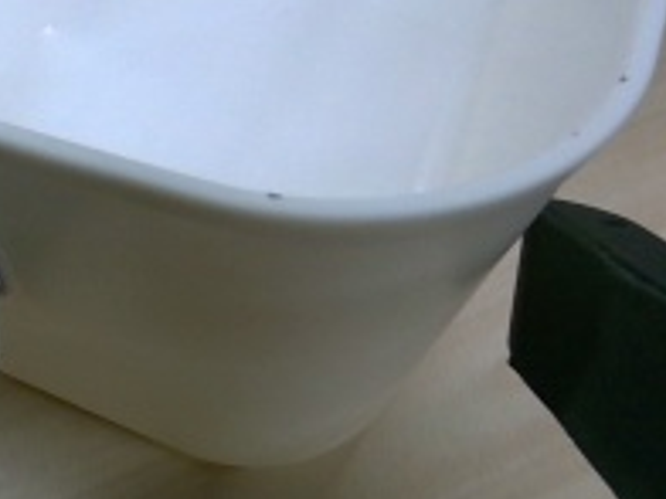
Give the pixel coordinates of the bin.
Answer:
[69,164]

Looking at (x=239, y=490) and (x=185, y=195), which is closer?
(x=185, y=195)

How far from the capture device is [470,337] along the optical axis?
0.172 m

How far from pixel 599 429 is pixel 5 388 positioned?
112mm

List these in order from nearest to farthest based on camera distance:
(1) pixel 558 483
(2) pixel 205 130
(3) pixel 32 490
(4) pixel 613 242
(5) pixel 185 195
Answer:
(5) pixel 185 195
(4) pixel 613 242
(3) pixel 32 490
(1) pixel 558 483
(2) pixel 205 130

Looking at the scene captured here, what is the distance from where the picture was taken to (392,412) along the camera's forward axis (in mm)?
161

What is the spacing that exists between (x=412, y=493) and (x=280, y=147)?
0.287 feet

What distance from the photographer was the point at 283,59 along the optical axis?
208 millimetres

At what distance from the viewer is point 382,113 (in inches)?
7.98

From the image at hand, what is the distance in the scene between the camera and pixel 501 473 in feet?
0.518

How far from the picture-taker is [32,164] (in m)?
0.065

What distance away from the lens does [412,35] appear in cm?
22.0

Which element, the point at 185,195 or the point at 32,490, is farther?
the point at 32,490

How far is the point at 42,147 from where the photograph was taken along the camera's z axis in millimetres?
64

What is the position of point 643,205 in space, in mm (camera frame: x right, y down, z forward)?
(76, -12, 201)

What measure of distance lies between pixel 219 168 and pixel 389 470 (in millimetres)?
80

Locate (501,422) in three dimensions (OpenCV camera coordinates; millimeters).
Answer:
(33, 35, 163)

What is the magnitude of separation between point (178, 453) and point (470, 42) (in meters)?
0.144
